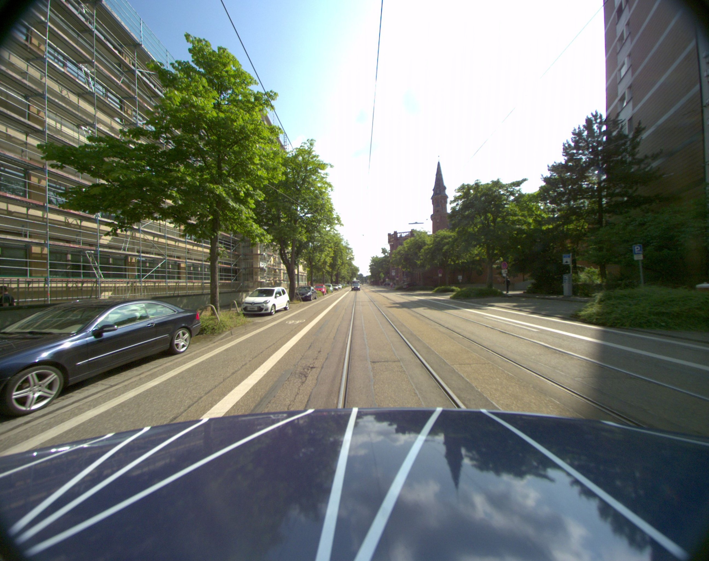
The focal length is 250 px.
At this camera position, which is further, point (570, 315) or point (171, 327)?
point (570, 315)

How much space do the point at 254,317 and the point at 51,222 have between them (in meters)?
14.0

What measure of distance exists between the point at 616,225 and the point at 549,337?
1621cm

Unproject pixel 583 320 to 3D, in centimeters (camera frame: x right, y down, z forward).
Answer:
(858, 140, 940)

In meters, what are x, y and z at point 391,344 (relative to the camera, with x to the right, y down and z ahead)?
(0.95, 1.62, 6.66)

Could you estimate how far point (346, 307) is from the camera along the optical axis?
16.1m

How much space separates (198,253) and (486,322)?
3013 cm

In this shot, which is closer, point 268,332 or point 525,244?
point 268,332

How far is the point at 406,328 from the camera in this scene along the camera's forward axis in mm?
8651

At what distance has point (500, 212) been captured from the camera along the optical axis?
71.7 feet

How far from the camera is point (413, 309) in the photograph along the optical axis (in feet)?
46.4

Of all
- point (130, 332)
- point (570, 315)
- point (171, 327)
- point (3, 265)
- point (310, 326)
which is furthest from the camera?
point (3, 265)

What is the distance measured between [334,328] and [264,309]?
16.7 ft

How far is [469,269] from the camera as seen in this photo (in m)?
51.2

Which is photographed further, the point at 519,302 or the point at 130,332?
the point at 519,302

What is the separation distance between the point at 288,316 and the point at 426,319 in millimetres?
7387

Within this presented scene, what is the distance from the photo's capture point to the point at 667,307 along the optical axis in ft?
23.9

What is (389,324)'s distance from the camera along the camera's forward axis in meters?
9.61

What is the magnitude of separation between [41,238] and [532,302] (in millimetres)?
28214

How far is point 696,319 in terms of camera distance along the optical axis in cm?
641

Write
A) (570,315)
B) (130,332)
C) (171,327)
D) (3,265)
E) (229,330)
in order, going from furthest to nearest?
(3,265) → (570,315) → (229,330) → (171,327) → (130,332)

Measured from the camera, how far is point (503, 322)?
9.54m

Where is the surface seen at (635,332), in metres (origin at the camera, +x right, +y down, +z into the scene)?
(8.30, 1.45, 7.40)
